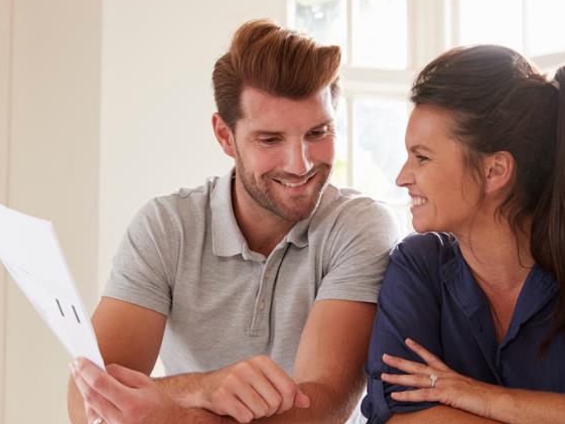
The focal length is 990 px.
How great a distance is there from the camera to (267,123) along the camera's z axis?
77.5 inches

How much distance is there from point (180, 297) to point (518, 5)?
2.38m

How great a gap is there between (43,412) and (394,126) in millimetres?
1754

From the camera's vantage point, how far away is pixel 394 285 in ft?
5.75

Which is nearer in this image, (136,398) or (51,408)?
(136,398)

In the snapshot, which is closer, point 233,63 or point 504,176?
point 504,176

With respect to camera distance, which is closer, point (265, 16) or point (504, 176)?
point (504, 176)

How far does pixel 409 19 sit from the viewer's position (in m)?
4.01

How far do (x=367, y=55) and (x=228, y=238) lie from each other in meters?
2.13

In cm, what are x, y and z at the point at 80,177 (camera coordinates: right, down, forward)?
(-67, -11, 323)

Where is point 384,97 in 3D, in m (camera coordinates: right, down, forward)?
(0.40, -0.45, 3.94)

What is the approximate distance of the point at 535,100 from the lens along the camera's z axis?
1689 millimetres

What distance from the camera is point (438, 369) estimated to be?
163 centimetres

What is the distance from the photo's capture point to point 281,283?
1.97 meters

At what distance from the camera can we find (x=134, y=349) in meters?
1.91

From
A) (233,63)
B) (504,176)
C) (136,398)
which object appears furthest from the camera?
(233,63)

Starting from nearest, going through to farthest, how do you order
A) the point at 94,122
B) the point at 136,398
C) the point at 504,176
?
the point at 136,398 < the point at 504,176 < the point at 94,122

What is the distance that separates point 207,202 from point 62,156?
1.29 m

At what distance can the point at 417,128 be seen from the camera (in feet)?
5.72

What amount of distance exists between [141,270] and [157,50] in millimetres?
1570

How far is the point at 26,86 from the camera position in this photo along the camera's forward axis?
3436 millimetres

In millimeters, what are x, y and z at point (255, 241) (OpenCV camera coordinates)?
(-57, 61, 2075)

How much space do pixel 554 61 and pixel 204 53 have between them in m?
1.30
